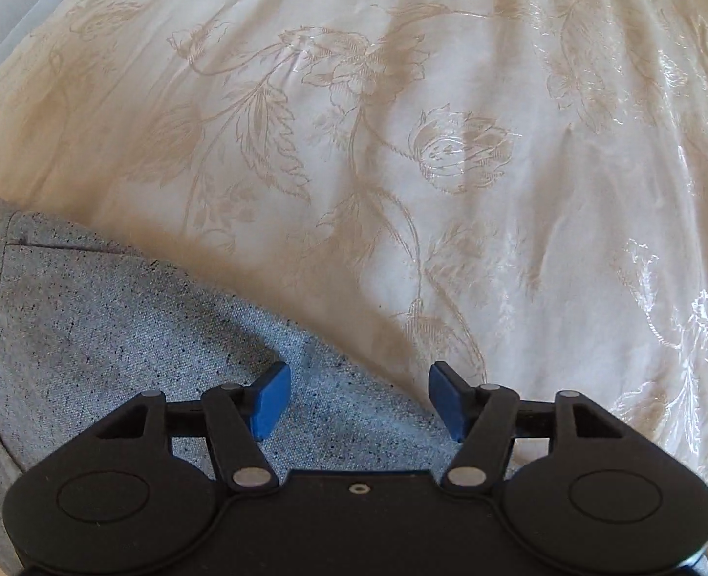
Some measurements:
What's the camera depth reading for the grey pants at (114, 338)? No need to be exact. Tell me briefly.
6 in.
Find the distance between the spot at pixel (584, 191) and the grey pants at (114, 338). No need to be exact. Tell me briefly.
Around 11 in, point to point.
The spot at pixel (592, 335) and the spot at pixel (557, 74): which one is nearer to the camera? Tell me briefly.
Should be the spot at pixel (592, 335).
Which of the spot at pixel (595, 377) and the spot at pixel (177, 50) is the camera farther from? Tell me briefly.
The spot at pixel (177, 50) lies farther out.
